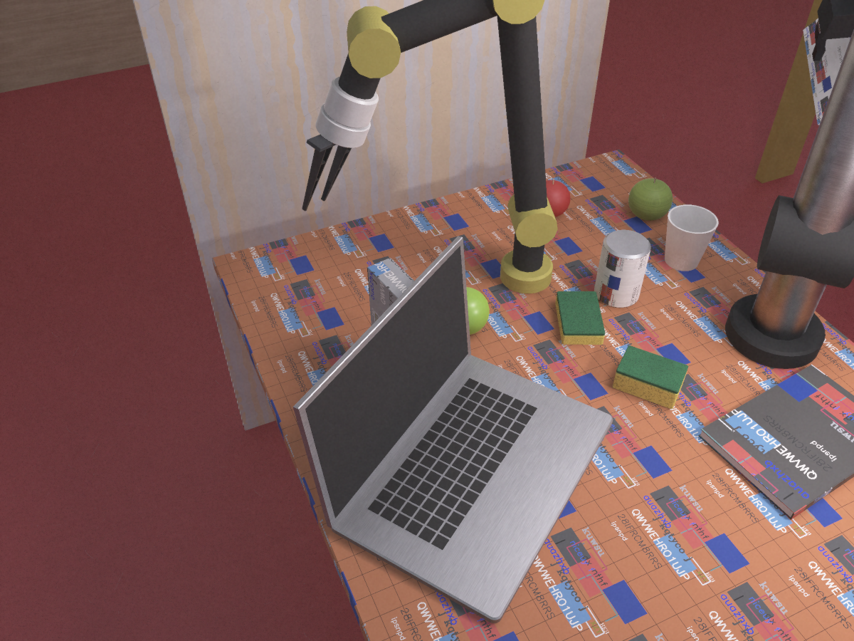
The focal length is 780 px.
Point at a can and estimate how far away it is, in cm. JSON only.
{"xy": [622, 268], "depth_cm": 122.3}
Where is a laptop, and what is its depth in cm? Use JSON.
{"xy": [443, 448], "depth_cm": 106.2}
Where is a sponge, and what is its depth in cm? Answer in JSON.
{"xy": [579, 318], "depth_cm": 122.8}
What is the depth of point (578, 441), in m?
1.069
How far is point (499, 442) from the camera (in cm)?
106.8
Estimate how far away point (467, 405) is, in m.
1.116
